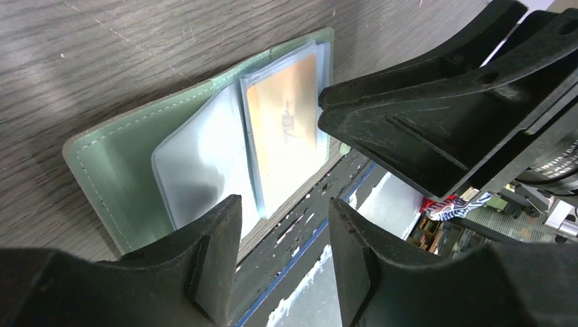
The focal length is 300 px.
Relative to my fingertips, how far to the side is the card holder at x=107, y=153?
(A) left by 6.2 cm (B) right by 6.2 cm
(A) left by 6.2 cm
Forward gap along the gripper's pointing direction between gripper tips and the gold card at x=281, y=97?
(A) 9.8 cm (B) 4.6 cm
(B) 4.6 cm
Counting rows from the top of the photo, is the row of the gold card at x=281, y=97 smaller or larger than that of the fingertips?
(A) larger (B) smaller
(B) smaller
